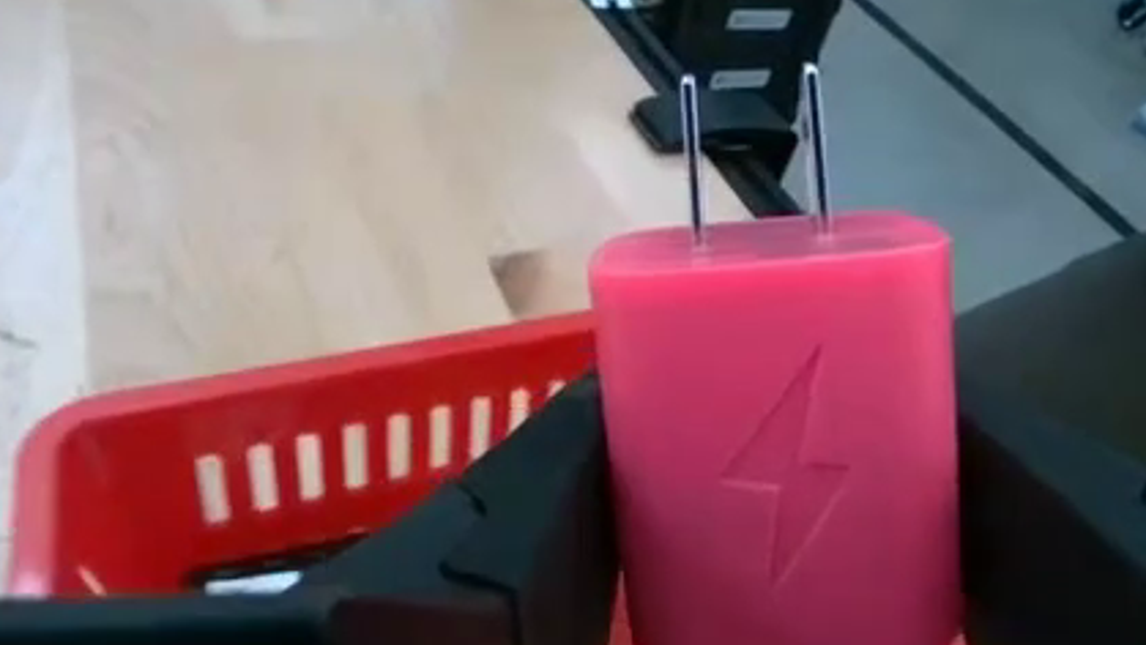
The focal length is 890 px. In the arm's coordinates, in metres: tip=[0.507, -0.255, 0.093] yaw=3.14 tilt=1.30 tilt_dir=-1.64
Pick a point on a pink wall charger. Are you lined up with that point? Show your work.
Pink wall charger: at (778, 435)
Spot straight below the gripper: (764, 396)
Gap right in the image: about -0.004 m
Gap up in the image: about -0.019 m
Image right, in the arm's axes = (cos(yaw), sin(yaw)) = (cos(3.14), sin(3.14)) = (-1.000, 0.002)
Image up, in the arm's axes = (-sin(yaw), cos(yaw)) = (-0.002, -1.000)
Move = gap right * image right + gap up * image up = -0.004 * (-1.000, 0.002) + (-0.019) * (-0.002, -1.000) = (0.004, 0.019) m
Target = tip + move = (0.507, -0.255) + (0.004, 0.019) = (0.511, -0.236) m
Distance to move = sqrt(0.004^2 + 0.019^2) = 0.019 m
Lined up (within 0.02 m)? 0.019 < 0.02, so yes
